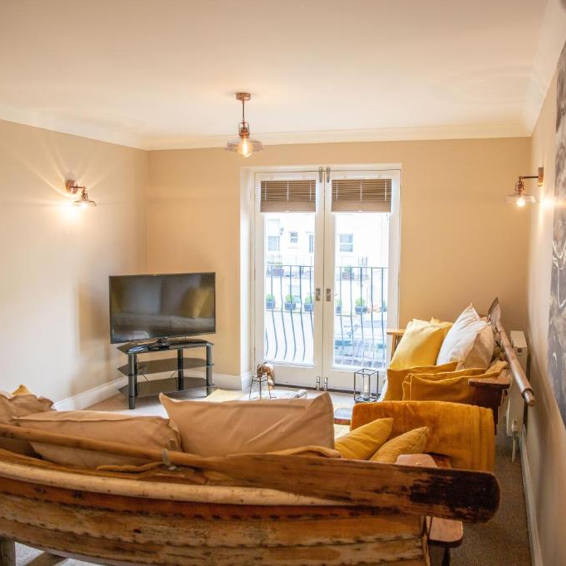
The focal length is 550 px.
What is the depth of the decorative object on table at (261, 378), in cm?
404.7
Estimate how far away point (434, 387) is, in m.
2.684
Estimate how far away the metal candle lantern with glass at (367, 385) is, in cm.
522.3
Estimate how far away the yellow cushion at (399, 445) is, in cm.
205.3
